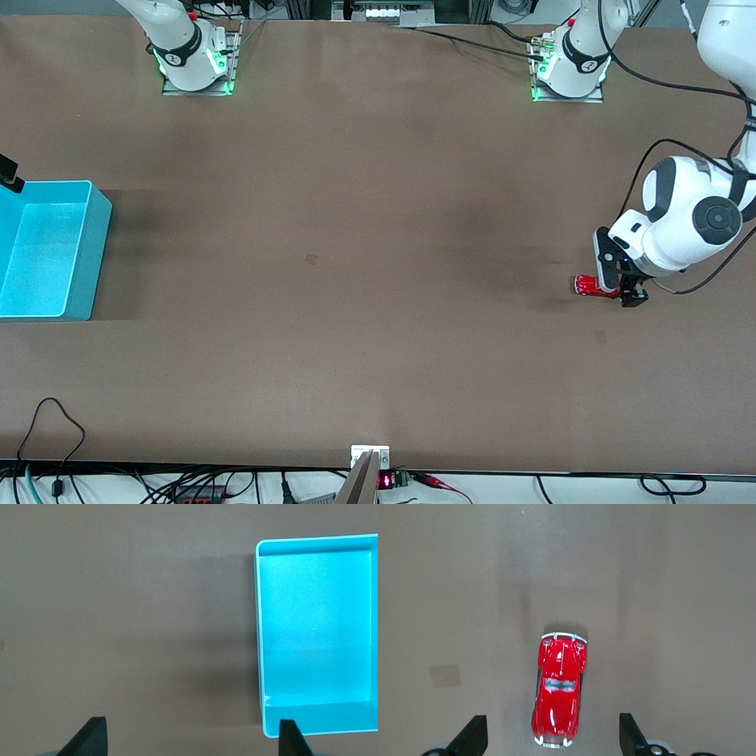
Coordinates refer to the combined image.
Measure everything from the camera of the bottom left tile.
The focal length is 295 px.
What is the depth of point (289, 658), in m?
0.571
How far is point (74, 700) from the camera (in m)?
0.584
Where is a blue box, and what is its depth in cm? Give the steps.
Pixel: (334, 539)
Opposite edges: (332, 537), (340, 732)
Size in the image = sqrt((340 - 332)^2 + (732 - 537)^2) = 195 px
Real size ≈ 32.2 cm
Distance = focal length * real size / size in the image = 295 * 32.2 / 195 = 48.7 cm
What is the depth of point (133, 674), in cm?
57.7
